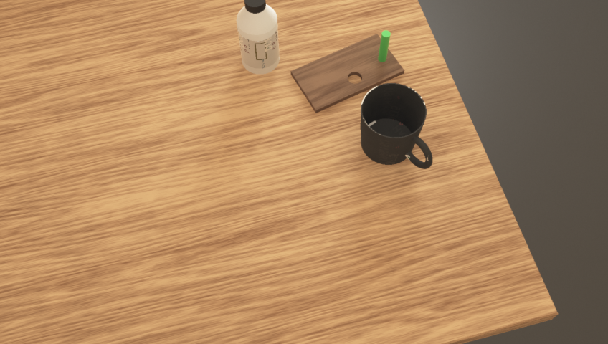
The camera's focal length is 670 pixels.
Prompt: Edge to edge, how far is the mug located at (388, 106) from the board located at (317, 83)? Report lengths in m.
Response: 0.054 meters

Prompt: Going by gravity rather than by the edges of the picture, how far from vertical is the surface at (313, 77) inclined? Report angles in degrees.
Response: 90 degrees

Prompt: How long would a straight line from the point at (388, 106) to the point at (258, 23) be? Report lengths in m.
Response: 0.224 meters

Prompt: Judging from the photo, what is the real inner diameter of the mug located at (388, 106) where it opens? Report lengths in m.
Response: 0.087 meters

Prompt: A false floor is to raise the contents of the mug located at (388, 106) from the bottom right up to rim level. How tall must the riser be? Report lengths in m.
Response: 0.081 meters

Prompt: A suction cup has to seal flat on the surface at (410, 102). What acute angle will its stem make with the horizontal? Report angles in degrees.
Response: 4 degrees

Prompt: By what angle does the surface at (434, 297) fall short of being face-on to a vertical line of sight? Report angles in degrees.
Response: 0 degrees

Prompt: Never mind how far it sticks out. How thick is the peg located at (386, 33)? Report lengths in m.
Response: 0.013 meters

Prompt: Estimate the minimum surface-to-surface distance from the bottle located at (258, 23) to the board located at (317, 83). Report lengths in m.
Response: 0.026 meters

